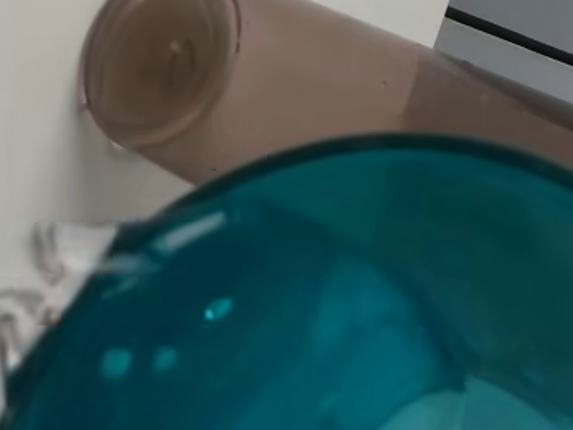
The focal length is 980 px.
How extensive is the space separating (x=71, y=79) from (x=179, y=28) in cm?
3.5

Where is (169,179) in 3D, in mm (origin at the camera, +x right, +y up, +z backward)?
(-39, 12, -338)

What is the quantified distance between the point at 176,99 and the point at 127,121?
1.6 centimetres

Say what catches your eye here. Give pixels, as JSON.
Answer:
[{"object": "teal cup", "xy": [403, 374]}]

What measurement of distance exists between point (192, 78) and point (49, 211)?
0.06 m

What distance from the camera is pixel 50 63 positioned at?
0.27m

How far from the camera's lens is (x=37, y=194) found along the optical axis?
29.6 centimetres

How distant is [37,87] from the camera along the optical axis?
275 mm

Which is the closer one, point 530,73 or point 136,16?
point 136,16

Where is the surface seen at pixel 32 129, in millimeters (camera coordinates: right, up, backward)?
(-70, 24, -281)

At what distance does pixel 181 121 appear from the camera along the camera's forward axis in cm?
30.2

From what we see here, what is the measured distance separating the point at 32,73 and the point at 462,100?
11.7 cm

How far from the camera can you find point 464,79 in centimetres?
23.4

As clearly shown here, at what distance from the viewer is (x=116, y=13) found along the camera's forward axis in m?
0.28

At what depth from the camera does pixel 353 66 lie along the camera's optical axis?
0.816 feet

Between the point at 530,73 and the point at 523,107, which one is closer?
the point at 523,107

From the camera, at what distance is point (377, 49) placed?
249mm
